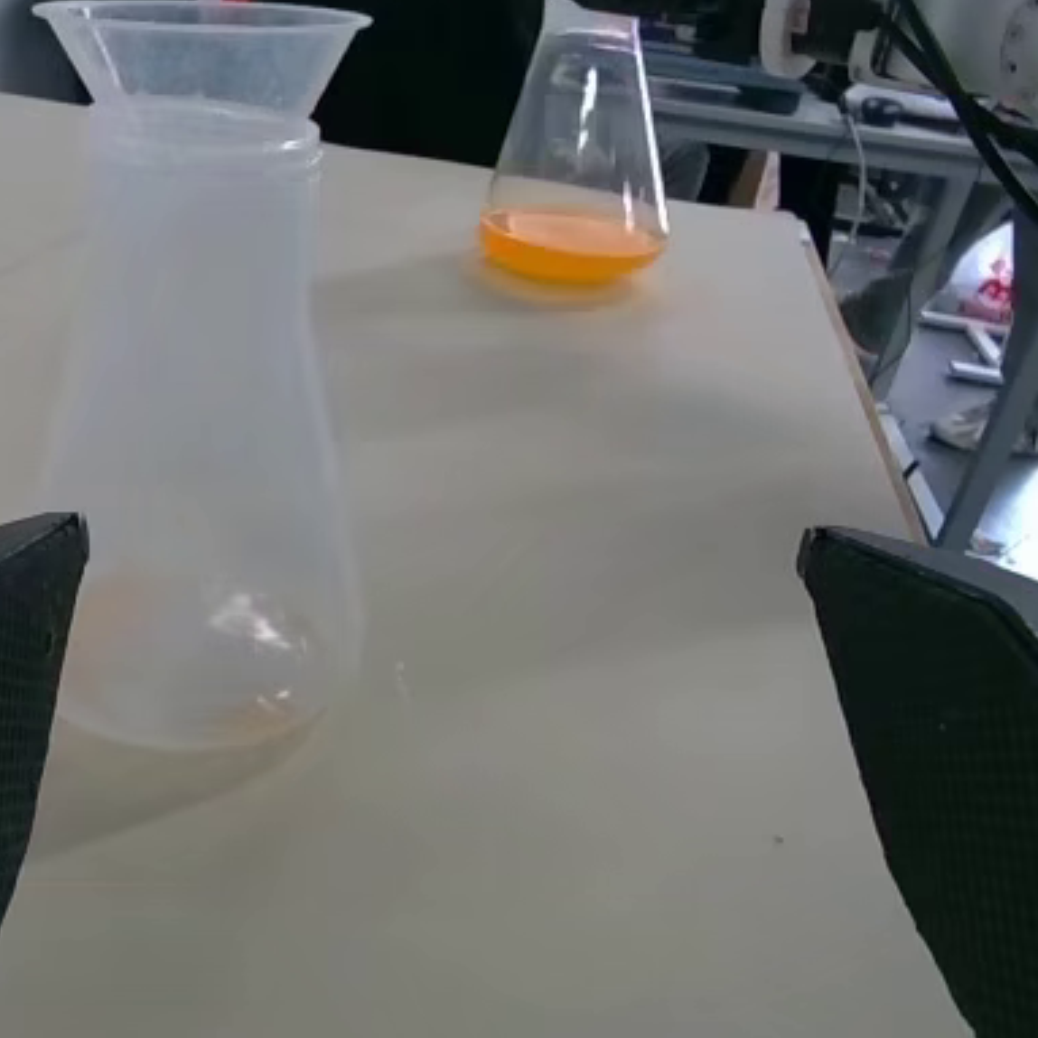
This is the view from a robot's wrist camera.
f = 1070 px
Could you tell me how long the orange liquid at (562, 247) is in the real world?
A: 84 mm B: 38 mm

A

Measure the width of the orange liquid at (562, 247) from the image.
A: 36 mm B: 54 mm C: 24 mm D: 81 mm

A

